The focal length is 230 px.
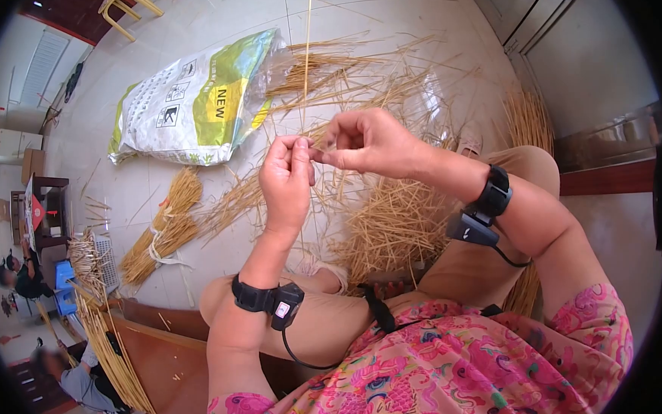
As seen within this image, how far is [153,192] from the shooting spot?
85.0 centimetres

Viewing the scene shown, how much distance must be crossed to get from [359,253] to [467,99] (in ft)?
2.13

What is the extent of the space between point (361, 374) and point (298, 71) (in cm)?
82.7

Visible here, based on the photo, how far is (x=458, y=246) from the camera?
39.2cm

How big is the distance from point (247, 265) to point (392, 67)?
75.6cm

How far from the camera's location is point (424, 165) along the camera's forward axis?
0.23m

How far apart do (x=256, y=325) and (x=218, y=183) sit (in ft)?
2.10

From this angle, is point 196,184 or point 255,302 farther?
point 196,184

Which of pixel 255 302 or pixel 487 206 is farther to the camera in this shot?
pixel 255 302

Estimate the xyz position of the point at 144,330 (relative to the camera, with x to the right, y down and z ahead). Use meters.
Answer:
(-0.551, 0.384, 0.453)

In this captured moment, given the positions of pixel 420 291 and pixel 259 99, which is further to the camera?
pixel 259 99

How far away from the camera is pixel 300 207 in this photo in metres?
0.27

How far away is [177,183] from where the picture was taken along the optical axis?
72.9cm

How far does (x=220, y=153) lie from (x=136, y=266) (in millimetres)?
714

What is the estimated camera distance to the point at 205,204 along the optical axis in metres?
0.78

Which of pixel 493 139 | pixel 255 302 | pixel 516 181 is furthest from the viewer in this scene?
pixel 493 139

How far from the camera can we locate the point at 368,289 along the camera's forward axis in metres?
0.53

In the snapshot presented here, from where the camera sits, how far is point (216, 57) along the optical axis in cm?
65.3

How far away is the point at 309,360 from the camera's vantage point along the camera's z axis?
405 millimetres

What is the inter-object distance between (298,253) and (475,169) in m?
0.60

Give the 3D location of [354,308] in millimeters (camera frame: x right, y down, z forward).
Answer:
(50, 211, 450)

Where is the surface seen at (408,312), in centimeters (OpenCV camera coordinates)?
(14.0, 18.9, 36.8)

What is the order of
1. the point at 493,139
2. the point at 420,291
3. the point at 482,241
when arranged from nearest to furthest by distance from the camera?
the point at 482,241 → the point at 420,291 → the point at 493,139
